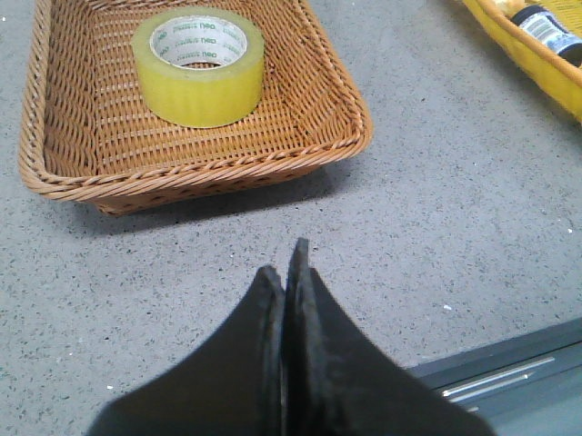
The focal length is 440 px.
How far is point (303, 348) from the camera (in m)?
0.08
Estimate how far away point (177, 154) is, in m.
0.37
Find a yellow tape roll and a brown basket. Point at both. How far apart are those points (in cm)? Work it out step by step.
Yellow tape roll: at (216, 95), depth ~ 36.5 cm
Brown basket: at (94, 145), depth ~ 36.8 cm
Gap across the image ~ 10.9 cm
Depth gap = 36.8 - 36.5 = 0.3 cm
Total distance = sqrt(gap across the image**2 + depth gap**2) = sqrt(10.9**2 + 0.3**2) = 10.9 cm
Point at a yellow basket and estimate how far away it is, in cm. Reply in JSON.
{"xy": [556, 76], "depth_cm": 41.7}
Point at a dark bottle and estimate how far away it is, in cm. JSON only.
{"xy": [534, 18], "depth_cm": 47.3}
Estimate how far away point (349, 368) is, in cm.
6.7
